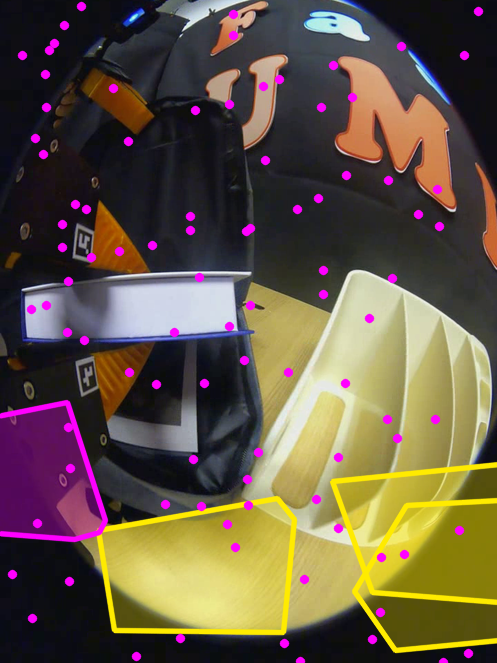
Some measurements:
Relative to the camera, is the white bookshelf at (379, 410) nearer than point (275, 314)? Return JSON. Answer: {"result": true}
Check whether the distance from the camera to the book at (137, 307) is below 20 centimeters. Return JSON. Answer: {"result": true}
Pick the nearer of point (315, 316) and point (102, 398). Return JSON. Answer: {"result": "point (102, 398)"}
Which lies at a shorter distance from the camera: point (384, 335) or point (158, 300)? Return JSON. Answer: {"result": "point (158, 300)"}
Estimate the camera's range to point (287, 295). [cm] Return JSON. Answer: {"result_cm": 60.9}
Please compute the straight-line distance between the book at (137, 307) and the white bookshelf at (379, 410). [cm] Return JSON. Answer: {"result_cm": 36.1}
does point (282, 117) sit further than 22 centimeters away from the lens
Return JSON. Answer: {"result": true}
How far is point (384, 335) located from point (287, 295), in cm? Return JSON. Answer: {"result_cm": 39.6}
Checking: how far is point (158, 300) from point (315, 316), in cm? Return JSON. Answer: {"result_cm": 49.5}
